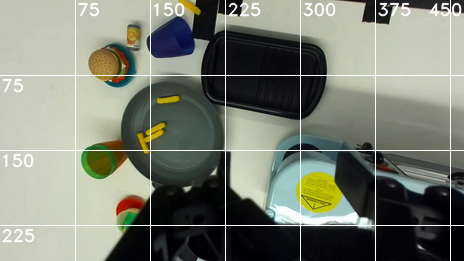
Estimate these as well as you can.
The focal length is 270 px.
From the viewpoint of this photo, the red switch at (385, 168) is 39 cm away.
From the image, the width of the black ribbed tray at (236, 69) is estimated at 16 cm.
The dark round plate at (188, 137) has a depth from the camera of 64 cm.
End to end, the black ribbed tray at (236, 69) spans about 26 cm.
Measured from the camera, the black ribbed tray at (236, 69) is 58 cm away.
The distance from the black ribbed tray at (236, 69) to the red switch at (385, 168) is 34 cm.
